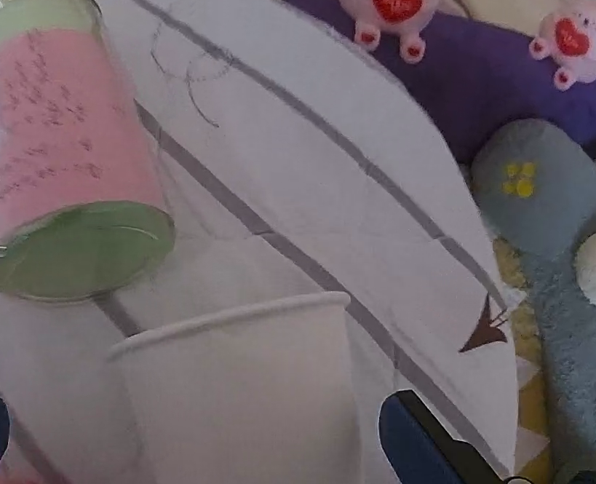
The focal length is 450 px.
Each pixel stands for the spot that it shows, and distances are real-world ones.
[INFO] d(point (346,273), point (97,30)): 5.7 in
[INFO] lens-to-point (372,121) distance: 8.9 in
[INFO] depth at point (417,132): 9.1 in
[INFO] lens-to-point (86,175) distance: 4.5 in
